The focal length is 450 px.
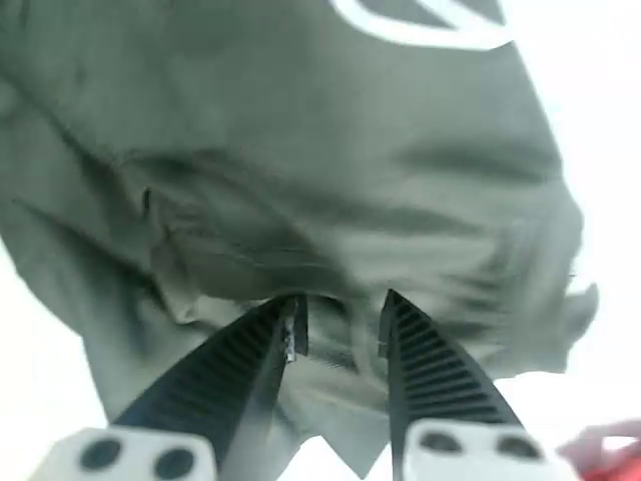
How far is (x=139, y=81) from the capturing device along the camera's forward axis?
0.413ft

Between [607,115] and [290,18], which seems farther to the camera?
[607,115]

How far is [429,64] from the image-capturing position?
0.473 ft

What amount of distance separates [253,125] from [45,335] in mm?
95

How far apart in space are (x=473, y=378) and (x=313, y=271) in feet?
0.21

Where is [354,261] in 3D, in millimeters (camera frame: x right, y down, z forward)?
(13, 8, 145)

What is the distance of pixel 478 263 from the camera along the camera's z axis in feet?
0.50

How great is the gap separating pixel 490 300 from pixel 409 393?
0.08 metres

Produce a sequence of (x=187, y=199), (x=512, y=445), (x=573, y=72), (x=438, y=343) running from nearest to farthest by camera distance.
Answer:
(x=512, y=445)
(x=438, y=343)
(x=187, y=199)
(x=573, y=72)

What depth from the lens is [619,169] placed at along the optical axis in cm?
19.2

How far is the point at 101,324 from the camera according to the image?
0.14m

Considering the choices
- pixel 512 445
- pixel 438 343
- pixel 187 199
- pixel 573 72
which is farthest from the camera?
pixel 573 72

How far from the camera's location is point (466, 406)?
0.09 metres

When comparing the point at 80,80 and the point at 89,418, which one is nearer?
the point at 80,80

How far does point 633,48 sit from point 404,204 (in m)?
0.12

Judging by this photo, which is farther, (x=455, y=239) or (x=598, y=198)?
(x=598, y=198)

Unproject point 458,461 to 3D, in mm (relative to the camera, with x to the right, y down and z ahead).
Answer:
(22, 35, 72)

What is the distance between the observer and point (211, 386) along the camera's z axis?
3.67 inches

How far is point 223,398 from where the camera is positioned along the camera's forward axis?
9.0 cm

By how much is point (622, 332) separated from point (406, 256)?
0.14 metres

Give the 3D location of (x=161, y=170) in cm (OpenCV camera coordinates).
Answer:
(-4.5, -1.9, 13.3)

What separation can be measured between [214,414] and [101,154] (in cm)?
8.4

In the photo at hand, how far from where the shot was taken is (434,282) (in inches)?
5.99
